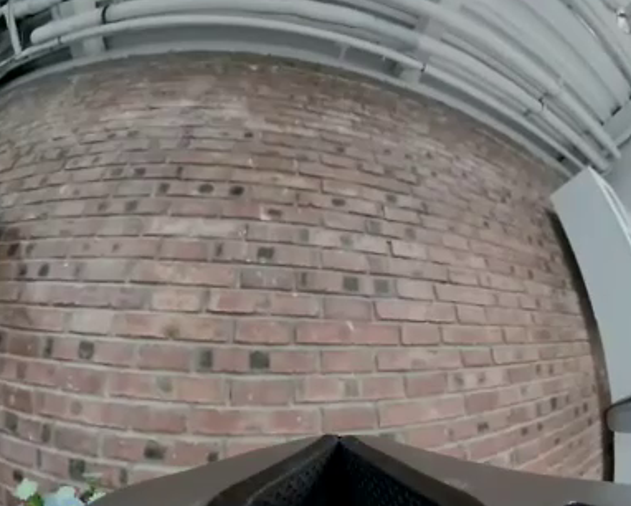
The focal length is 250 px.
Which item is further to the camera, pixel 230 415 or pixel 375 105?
pixel 375 105

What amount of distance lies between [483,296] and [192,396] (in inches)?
30.65

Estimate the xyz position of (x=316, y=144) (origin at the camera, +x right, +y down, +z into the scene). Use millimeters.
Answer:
(1, -343, 793)

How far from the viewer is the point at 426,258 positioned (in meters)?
0.655

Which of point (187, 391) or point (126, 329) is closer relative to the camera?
point (187, 391)

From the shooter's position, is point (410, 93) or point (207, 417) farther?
point (410, 93)

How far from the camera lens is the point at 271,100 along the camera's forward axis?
2.913 ft

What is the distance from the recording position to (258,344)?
45.7 cm

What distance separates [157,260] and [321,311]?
1.224ft

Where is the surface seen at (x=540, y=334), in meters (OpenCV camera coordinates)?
(0.758, 0.233, 0.623)

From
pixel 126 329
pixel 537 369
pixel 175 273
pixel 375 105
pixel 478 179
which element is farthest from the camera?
pixel 375 105

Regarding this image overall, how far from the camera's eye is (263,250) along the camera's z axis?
22.20 inches

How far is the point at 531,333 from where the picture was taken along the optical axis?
0.617 m

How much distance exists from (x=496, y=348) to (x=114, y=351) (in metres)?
0.920

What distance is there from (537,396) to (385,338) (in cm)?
56.2

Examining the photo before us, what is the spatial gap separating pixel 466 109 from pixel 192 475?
1814 millimetres

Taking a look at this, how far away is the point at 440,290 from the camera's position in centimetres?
61.3

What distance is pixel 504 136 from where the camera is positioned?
134.3cm

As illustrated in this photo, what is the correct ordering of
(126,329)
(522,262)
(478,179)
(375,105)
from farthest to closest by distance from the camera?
(375,105), (478,179), (522,262), (126,329)

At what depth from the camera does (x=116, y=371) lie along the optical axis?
14.63 inches

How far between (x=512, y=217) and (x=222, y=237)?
42.37 inches

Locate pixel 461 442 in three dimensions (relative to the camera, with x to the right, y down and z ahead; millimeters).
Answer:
(341, 421, 411)

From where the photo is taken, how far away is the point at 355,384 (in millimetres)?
448
